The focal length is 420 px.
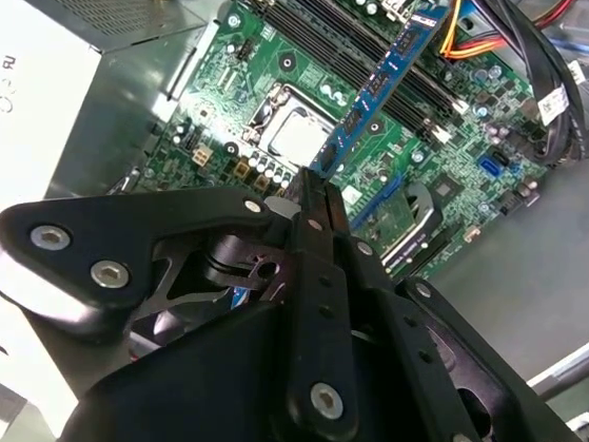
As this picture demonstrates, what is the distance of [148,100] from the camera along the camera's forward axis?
0.258 metres

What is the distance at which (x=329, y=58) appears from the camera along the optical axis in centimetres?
27.7

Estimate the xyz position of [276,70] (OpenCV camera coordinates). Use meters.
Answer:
(-0.012, -0.103, 0.285)

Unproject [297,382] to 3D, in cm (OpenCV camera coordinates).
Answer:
(0.0, 2.5, 6.5)

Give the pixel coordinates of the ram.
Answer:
[383, 79]

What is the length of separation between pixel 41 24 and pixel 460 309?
29.8 cm

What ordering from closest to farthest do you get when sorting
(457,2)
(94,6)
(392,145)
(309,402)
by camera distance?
(309,402)
(94,6)
(457,2)
(392,145)

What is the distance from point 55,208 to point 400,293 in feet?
0.303

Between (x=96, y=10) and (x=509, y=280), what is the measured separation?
0.933 feet

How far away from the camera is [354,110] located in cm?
17.6

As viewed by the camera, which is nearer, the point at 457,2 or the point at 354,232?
the point at 457,2

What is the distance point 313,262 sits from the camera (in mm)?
101

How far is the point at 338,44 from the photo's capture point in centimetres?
27.0

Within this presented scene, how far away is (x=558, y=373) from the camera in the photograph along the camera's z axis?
193mm

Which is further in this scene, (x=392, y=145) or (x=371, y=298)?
(x=392, y=145)

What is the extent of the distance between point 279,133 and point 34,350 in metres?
0.248

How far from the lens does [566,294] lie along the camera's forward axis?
237 millimetres

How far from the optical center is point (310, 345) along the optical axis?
0.074 m
